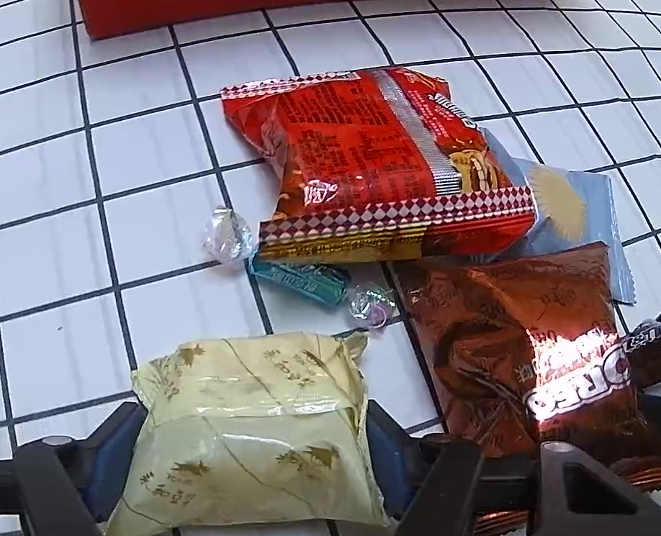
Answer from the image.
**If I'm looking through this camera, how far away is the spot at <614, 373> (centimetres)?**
13.2cm

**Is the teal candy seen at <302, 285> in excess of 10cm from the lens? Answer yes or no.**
yes

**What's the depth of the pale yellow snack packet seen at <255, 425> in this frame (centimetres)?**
11.8cm

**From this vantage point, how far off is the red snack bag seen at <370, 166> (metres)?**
0.164m

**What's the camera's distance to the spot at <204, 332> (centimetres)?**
17.4cm

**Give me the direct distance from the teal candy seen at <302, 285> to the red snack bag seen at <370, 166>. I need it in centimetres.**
4.5cm

